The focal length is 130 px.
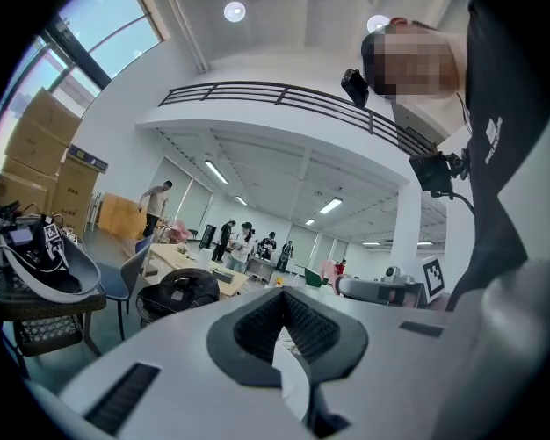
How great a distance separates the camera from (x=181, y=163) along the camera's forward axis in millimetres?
3546

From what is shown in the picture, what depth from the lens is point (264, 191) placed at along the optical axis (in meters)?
4.36

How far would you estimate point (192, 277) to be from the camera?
2.914ft

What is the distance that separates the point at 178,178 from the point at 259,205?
3.06m

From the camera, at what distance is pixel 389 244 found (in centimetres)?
392.9

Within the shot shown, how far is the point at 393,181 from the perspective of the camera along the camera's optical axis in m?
1.38

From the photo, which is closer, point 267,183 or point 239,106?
point 239,106

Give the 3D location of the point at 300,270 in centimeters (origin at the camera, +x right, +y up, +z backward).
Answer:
(94.3, -194.0, -479.1)

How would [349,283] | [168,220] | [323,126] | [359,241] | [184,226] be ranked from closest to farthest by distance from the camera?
1. [349,283]
2. [323,126]
3. [168,220]
4. [184,226]
5. [359,241]

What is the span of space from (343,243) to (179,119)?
19.675 ft

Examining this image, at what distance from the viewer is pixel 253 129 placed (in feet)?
5.00

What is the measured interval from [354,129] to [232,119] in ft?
5.30

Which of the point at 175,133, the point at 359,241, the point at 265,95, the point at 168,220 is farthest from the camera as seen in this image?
the point at 359,241

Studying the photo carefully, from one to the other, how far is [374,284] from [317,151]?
2103 mm

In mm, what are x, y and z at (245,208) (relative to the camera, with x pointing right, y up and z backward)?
(-1132, 438, -5008)

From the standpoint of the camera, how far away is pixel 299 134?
1.38 metres

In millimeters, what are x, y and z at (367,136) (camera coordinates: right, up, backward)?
(1206, 1093, -1336)

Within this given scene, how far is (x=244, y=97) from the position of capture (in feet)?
5.63

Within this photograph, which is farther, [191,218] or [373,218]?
[191,218]

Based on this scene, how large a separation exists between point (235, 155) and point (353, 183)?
8.473 ft

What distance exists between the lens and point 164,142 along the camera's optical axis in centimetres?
267.0

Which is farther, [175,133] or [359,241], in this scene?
[359,241]

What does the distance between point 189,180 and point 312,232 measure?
4989 mm
